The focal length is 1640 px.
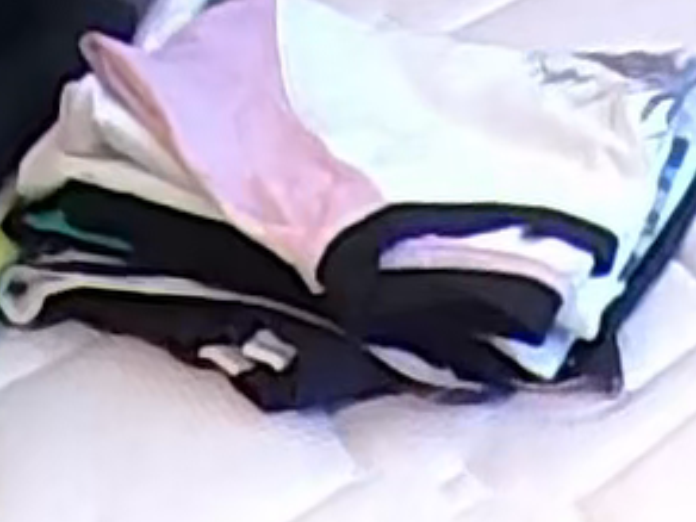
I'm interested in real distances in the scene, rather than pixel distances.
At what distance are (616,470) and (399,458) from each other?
0.257 ft

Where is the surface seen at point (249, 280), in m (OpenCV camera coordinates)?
(-0.039, 0.008, 0.644)

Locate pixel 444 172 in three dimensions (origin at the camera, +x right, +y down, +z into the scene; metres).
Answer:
(0.039, -0.036, 0.682)

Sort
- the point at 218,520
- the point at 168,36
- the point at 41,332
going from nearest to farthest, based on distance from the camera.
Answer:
1. the point at 218,520
2. the point at 41,332
3. the point at 168,36

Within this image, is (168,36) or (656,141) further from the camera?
(168,36)

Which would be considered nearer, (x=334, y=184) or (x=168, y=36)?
(x=334, y=184)

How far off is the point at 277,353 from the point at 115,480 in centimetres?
7.9

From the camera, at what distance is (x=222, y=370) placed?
651 millimetres

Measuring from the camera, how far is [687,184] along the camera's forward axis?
2.470 feet

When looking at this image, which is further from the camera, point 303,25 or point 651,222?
point 303,25

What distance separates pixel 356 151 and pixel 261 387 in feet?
0.404

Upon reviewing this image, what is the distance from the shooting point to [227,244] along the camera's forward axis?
649mm

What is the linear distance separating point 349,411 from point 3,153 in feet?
0.644

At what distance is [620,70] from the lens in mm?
743

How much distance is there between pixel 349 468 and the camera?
621 millimetres

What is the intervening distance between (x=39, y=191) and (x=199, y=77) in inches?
3.75

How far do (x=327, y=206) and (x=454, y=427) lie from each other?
0.097 m

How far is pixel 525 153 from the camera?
0.705 meters

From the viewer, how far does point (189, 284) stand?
2.175ft

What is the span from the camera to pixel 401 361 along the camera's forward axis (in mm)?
635

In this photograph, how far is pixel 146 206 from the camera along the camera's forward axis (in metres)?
0.678

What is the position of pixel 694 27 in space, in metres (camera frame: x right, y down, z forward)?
(0.195, -0.132, 0.947)

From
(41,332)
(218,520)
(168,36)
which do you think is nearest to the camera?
(218,520)
